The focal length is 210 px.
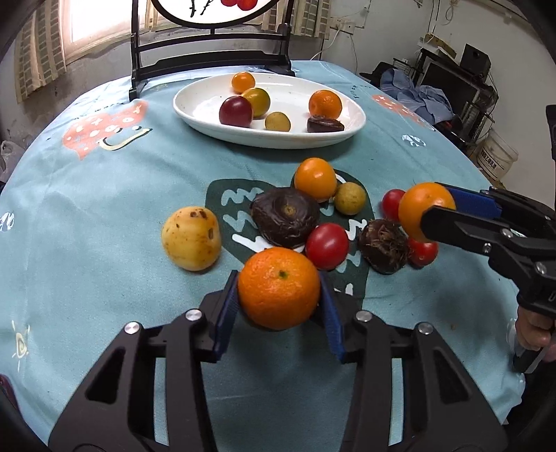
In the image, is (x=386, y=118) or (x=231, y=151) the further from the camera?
(x=386, y=118)

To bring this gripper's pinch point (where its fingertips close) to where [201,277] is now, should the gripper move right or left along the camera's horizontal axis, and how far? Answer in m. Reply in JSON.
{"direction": "left", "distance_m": 0.047}

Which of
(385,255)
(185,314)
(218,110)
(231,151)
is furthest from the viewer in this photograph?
(218,110)

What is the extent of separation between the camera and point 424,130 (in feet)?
1.099

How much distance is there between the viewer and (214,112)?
247 millimetres

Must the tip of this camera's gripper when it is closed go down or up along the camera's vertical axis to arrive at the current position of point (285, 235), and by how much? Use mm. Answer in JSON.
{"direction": "up", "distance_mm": 25}

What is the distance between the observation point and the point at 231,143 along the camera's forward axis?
0.204m

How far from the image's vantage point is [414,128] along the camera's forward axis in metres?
0.323

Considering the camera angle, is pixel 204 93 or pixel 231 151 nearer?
pixel 231 151

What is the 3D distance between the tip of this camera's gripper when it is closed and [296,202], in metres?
0.051

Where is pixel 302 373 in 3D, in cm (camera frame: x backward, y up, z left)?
(-9.3, -8.2, -1.3)

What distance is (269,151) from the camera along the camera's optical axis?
0.205 metres

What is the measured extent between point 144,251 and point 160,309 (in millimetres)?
43

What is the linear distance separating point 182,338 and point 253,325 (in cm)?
5.4

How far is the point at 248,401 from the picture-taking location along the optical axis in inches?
3.15

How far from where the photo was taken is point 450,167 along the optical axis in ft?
0.863

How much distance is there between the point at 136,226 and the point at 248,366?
12.3 centimetres

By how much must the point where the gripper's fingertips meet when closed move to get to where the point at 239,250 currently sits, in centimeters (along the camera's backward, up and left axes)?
(-0.8, 1.5, 2.5)

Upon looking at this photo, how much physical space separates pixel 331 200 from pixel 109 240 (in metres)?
0.184

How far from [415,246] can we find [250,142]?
0.535 ft

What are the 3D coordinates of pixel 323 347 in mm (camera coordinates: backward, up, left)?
(-103, -72, -26)

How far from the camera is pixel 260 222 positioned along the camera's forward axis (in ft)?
0.451

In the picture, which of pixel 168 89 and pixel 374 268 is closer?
pixel 374 268

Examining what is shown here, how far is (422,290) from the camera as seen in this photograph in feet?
0.435

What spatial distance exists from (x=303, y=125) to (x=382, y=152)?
0.110 m

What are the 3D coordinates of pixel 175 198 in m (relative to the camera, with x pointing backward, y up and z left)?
(-0.156, 0.017, 0.082)

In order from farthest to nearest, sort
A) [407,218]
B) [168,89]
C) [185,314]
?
1. [168,89]
2. [407,218]
3. [185,314]
